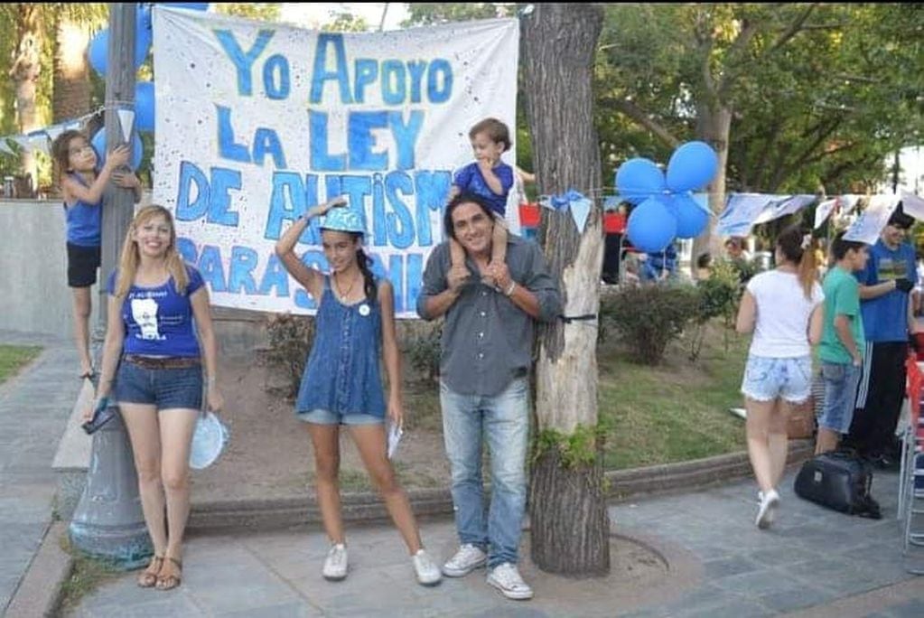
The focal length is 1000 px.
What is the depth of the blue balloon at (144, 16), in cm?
528.5
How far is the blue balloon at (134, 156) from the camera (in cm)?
546.3
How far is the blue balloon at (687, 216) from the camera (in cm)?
714.8
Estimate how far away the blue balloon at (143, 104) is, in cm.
548.6
